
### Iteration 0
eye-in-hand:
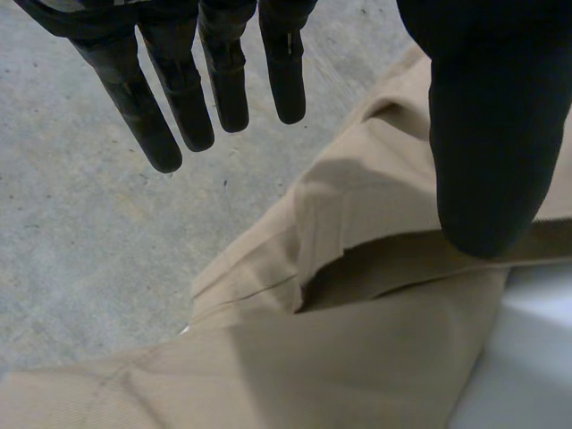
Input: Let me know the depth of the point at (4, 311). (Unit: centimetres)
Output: 38.6

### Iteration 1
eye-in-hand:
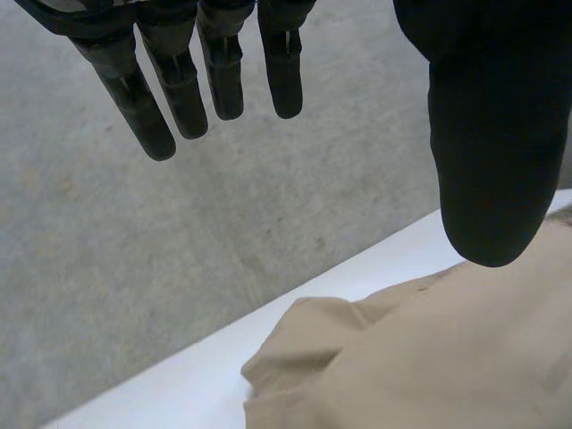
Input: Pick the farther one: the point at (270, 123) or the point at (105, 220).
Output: point at (270, 123)
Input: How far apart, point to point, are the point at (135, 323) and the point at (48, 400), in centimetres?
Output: 20.3

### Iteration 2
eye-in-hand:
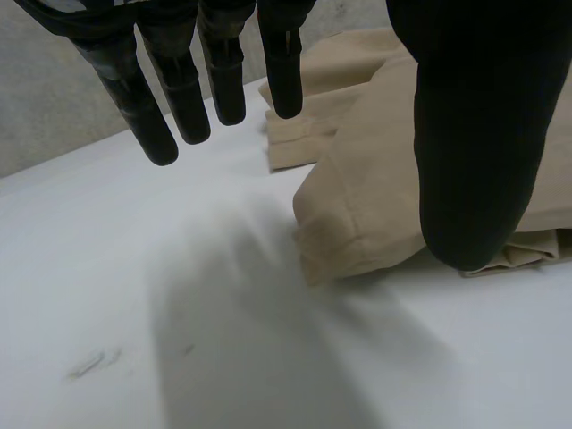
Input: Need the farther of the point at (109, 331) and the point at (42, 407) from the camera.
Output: point at (109, 331)

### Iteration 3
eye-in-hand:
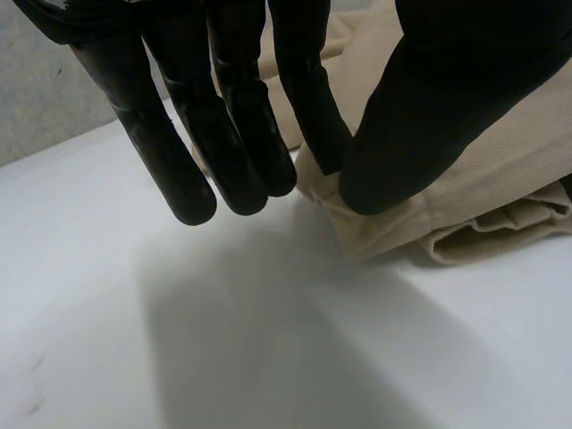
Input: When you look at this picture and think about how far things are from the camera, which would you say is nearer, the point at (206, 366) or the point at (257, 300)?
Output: point at (206, 366)
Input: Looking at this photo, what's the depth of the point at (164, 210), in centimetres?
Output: 23.7
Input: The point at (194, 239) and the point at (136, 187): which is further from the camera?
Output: point at (136, 187)
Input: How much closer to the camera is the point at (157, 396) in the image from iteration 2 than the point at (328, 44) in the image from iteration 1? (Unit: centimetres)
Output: 77.6
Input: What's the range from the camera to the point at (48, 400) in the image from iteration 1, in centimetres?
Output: 66.7
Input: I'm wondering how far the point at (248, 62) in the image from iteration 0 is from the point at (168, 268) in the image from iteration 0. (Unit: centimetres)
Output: 28.1
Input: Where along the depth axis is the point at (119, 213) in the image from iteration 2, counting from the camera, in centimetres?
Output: 32.1
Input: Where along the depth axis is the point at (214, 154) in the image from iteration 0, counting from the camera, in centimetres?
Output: 44.2
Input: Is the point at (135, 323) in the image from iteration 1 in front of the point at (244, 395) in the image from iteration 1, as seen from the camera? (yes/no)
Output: no
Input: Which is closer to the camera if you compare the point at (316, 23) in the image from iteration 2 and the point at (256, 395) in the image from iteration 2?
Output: point at (256, 395) in the image from iteration 2
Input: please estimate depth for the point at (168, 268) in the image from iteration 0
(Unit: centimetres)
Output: 43.1
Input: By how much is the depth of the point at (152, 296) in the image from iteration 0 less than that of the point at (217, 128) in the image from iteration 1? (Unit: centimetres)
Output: 38.0
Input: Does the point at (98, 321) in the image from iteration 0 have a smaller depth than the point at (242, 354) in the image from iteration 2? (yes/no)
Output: no
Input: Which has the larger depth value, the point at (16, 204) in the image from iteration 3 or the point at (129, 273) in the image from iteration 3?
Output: point at (16, 204) in the image from iteration 3
